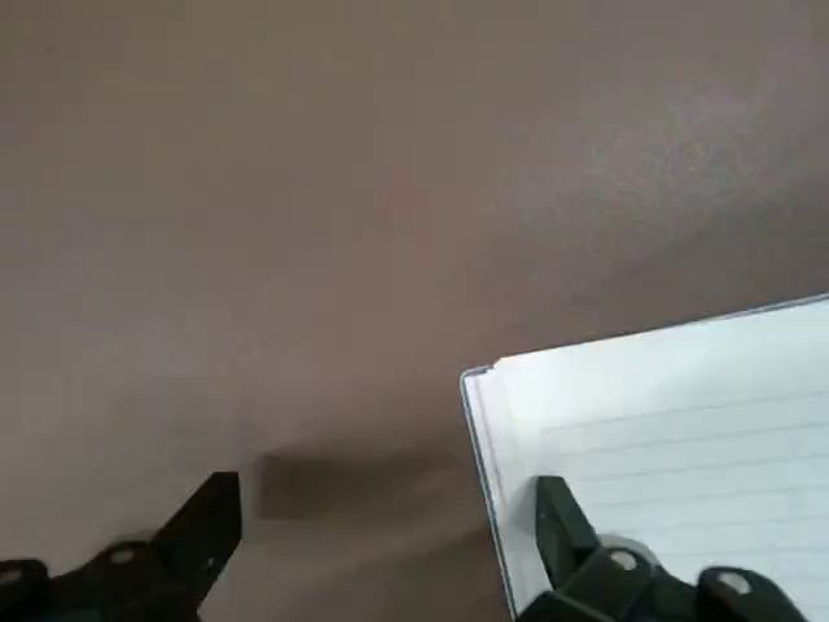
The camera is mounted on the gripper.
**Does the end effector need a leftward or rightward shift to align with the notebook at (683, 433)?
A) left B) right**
B

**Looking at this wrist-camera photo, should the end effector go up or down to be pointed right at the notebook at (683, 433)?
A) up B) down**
A

